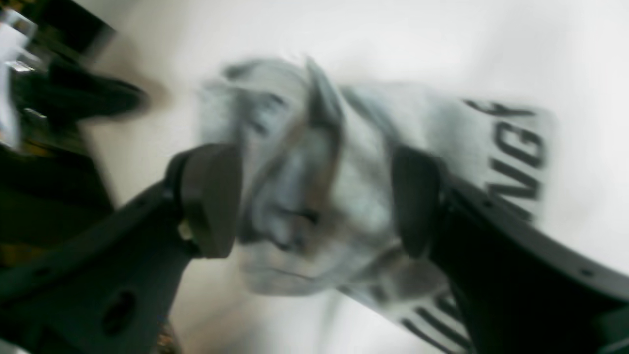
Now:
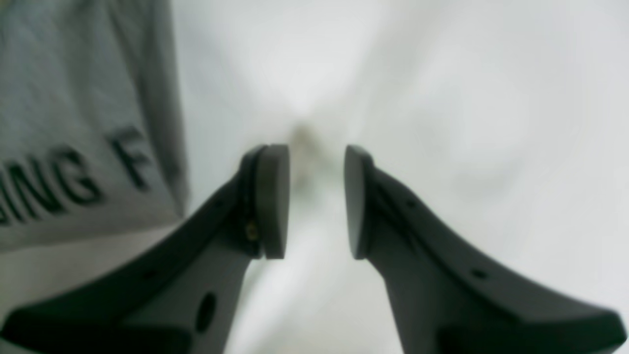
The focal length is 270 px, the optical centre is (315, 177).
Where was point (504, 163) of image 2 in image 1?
out of view
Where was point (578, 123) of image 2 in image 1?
out of view
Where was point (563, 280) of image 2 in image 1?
out of view
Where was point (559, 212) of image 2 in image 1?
out of view
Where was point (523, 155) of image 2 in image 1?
out of view
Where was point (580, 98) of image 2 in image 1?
out of view
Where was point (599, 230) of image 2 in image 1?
out of view
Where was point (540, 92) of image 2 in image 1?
out of view
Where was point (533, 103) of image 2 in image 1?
out of view
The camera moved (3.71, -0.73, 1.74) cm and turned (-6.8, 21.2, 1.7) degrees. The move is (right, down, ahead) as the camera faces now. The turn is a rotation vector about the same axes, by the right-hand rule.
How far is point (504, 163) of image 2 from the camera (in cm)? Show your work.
Same point in image 1: out of view, so can't triangulate
Depth ≈ 19.1 cm
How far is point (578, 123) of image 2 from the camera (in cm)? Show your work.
Same point in image 1: out of view, so can't triangulate
Depth ≈ 18.6 cm
